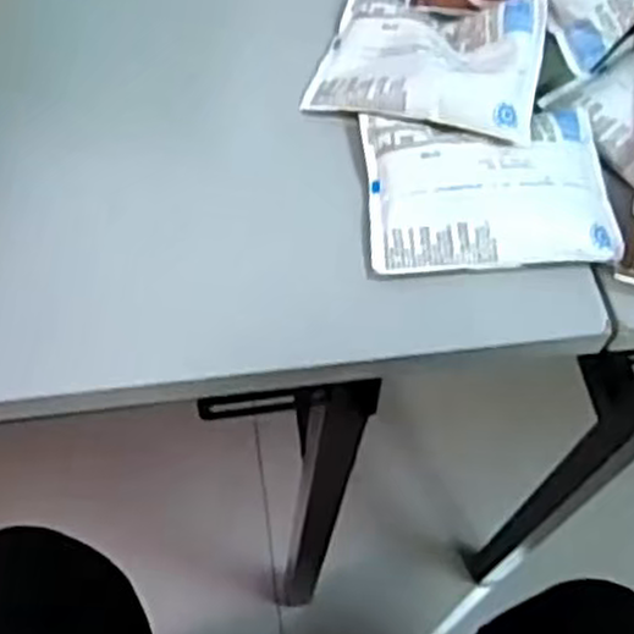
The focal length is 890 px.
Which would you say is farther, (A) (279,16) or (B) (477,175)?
(A) (279,16)

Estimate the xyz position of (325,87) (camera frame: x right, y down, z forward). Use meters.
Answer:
(0.005, -0.134, 0.509)

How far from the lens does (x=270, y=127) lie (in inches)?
20.21

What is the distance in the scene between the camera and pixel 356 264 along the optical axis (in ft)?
1.583

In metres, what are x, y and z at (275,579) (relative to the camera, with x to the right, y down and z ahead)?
(-0.053, 0.319, 1.141)

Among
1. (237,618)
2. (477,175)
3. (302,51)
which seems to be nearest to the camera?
(477,175)

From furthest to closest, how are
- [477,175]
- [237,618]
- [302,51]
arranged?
1. [237,618]
2. [302,51]
3. [477,175]

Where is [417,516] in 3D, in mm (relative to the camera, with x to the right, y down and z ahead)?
(127, 251, 1189)

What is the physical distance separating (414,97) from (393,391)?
746mm

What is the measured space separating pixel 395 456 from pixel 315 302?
73.7 cm

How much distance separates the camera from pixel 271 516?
3.860ft

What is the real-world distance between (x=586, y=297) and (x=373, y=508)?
758 mm

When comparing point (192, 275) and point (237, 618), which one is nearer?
point (192, 275)

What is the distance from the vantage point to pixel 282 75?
0.523m

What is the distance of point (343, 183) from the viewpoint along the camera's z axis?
49.4 centimetres

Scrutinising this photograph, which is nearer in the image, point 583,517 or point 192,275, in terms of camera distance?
point 192,275

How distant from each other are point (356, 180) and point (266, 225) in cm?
5.7

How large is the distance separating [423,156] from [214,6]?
0.182m

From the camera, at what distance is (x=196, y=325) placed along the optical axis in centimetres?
50.5

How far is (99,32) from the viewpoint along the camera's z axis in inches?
20.85

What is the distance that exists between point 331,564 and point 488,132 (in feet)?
2.569

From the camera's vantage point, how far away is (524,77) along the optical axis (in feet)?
1.574

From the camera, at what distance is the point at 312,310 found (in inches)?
19.25
